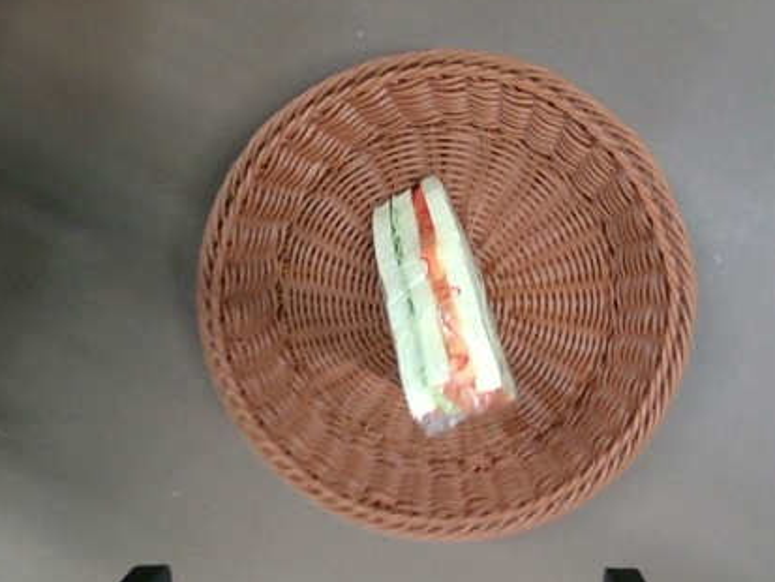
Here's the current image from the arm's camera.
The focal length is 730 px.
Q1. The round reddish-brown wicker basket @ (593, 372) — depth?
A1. 47.4 centimetres

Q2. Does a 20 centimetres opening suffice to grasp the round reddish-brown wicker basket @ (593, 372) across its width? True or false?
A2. False

